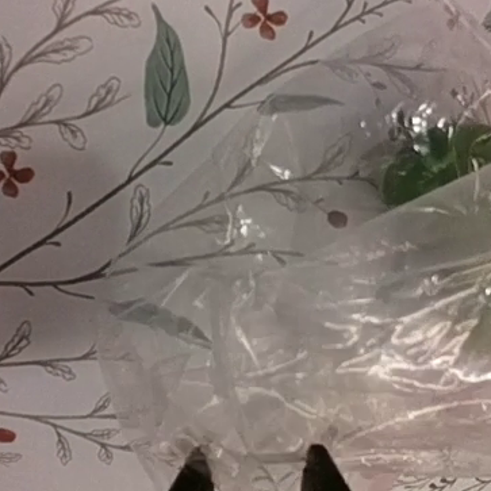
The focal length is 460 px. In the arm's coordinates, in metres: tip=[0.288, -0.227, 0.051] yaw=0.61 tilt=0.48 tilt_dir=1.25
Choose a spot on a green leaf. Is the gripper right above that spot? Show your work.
Green leaf: at (168, 85)
Where the gripper would land: (196, 372)
Gap right in the image: about -0.007 m
Gap up in the image: about 0.088 m
Image right, in the arm's axes = (cos(yaw), sin(yaw)) = (cos(0.61), sin(0.61)) = (0.820, 0.573)
Image up, in the arm's axes = (-sin(yaw), cos(yaw)) = (-0.573, 0.820)
Move = gap right * image right + gap up * image up = -0.007 * (0.820, 0.573) + 0.088 * (-0.573, 0.820) = (-0.056, 0.068) m
Target = tip + move = (0.288, -0.227) + (-0.056, 0.068) = (0.232, -0.159) m
Length of the move = sqrt((-0.056)^2 + 0.068^2) = 0.088 m
Lined up (within 0.02 m)? 0.088 >= 0.02, so no
